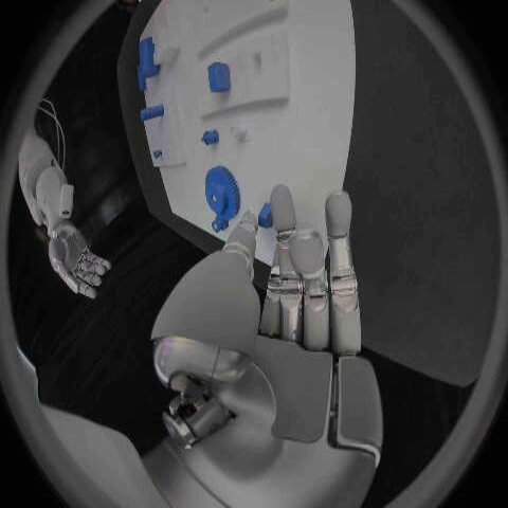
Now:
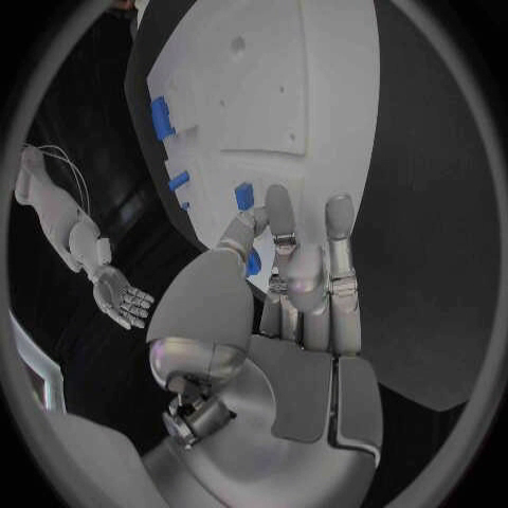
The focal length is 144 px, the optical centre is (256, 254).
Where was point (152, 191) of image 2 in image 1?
[135, 186]
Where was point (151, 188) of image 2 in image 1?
[134, 184]
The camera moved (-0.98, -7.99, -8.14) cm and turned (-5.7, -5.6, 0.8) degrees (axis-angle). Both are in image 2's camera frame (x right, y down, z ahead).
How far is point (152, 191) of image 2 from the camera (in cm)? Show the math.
In image 1: (135, 186)
Lens distortion: too large to triangulate
Estimated depth ≈ 101.0 cm
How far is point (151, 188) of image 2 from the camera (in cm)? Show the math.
In image 1: (134, 184)
Lens distortion: too large to triangulate
Estimated depth ≈ 99.6 cm
